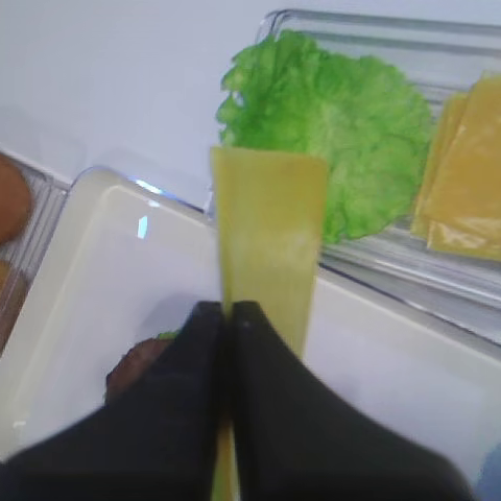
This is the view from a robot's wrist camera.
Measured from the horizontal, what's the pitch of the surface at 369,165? approximately 10 deg
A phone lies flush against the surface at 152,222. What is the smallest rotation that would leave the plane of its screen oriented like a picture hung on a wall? approximately 90 deg
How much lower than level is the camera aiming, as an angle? approximately 65 deg
